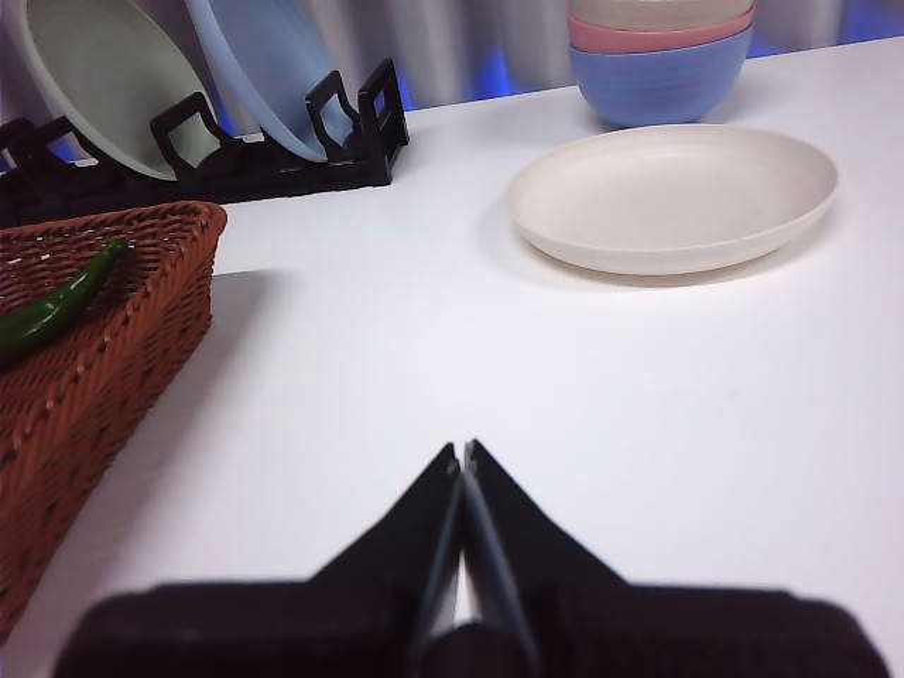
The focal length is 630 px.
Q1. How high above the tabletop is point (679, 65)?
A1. roughly 6.5 centimetres

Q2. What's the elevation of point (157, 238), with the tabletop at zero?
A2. roughly 5.3 centimetres

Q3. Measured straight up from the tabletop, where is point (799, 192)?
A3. roughly 1.7 centimetres

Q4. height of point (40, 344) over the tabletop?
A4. roughly 2.3 centimetres

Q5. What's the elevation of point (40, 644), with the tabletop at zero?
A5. roughly 0.0 centimetres

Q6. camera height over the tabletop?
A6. roughly 19.6 centimetres

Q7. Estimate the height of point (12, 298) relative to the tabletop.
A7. roughly 3.2 centimetres

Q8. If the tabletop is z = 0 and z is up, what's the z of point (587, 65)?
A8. roughly 6.7 centimetres

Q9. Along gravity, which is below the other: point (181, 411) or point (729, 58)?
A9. point (181, 411)

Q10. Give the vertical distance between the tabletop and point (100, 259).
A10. roughly 5.2 centimetres

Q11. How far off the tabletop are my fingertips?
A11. roughly 10.3 centimetres

